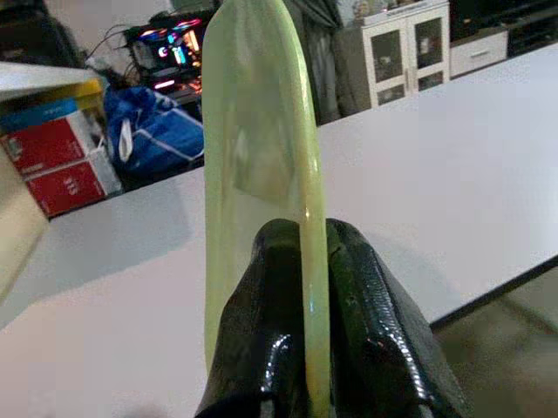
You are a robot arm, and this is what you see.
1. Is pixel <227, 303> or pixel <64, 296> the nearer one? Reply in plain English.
For pixel <227, 303> versus pixel <64, 296>, closer to the camera is pixel <227, 303>.
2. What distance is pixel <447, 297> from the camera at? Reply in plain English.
From the lens, pixel <447, 297> is about 288mm away.
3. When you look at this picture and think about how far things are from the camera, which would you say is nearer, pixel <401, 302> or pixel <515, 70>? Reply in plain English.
Of the two, pixel <401, 302> and pixel <515, 70>, the one nearest the camera is pixel <401, 302>.
